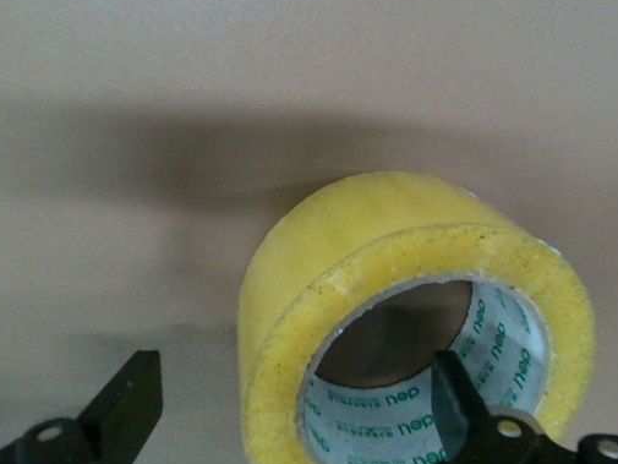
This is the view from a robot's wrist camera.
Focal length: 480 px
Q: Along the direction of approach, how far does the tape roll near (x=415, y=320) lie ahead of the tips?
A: Along the tool axis, the tape roll near (x=415, y=320) sits beyond the tool tip by 1.5cm.
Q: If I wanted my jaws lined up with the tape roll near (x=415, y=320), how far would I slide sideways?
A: Seen from the wrist camera, the tape roll near (x=415, y=320) is offset from the fingertips by 4.4cm to the right.
